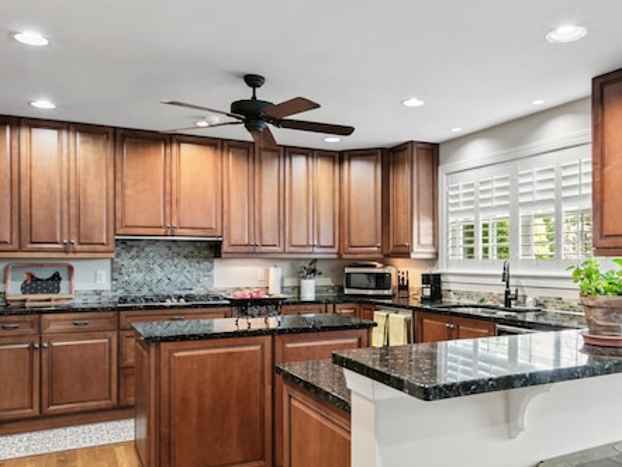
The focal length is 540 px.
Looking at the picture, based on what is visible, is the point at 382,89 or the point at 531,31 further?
the point at 382,89

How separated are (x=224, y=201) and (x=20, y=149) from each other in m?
1.72

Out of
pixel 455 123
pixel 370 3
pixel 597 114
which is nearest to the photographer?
pixel 370 3

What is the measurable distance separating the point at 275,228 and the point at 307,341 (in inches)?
99.0

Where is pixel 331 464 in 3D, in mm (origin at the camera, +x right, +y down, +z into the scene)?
(61, 674, 1578)

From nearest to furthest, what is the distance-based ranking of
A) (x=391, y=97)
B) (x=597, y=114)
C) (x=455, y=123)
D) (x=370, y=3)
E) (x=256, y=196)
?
(x=370, y=3)
(x=597, y=114)
(x=391, y=97)
(x=455, y=123)
(x=256, y=196)

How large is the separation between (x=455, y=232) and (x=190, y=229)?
2.53m

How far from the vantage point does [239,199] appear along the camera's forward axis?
5399mm

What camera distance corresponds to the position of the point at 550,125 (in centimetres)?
408

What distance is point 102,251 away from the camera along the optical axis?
15.9ft

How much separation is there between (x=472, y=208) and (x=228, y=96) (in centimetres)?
247

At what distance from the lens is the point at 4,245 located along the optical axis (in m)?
4.57

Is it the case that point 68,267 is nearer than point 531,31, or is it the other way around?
point 531,31

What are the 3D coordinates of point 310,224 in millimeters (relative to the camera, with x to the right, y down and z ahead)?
(0, -95, 5689)

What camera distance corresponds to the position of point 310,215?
224 inches

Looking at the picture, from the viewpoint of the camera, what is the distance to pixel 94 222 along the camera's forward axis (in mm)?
4843

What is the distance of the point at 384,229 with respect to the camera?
5.61 metres

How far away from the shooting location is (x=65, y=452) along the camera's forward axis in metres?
3.87

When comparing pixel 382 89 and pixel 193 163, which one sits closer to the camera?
pixel 382 89

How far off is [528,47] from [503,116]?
1.50 meters

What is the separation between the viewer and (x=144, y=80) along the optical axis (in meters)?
3.60

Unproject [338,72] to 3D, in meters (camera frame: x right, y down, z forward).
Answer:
(0.17, -1.00, 3.38)

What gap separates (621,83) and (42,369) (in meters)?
4.54
